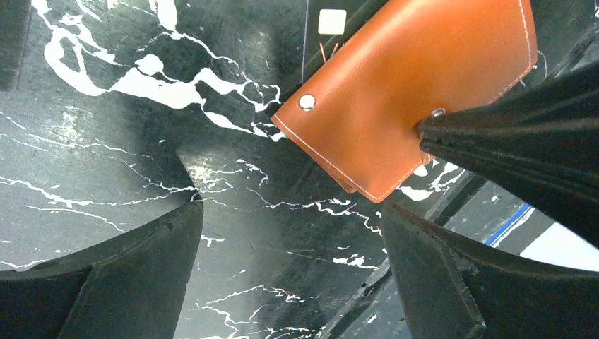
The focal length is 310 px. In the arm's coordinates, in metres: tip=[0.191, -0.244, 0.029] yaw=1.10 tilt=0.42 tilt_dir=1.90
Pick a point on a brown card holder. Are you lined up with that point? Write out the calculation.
Brown card holder: pixel (439, 53)
Spot straight below the gripper: (281, 192)
Offset right in the picture ≈ 0.066 m
Offset up in the picture ≈ 0.068 m
Picture right, in the arm's axes = (cos(yaw), sin(yaw)) = (cos(1.10), sin(1.10)) = (0.454, 0.891)
Picture up, in the arm's axes = (-sin(yaw), cos(yaw)) = (-0.891, 0.454)
Move = offset right × picture right + offset up × picture up = 0.066 × (0.454, 0.891) + 0.068 × (-0.891, 0.454) = (-0.031, 0.090) m
Target = tip + move = (0.191, -0.244) + (-0.031, 0.090) = (0.160, -0.154) m
Length of the move = √((-0.031)² + 0.090²) = 0.095 m
Lined up (within 0.02 m)? 0.095 ≥ 0.02, so no
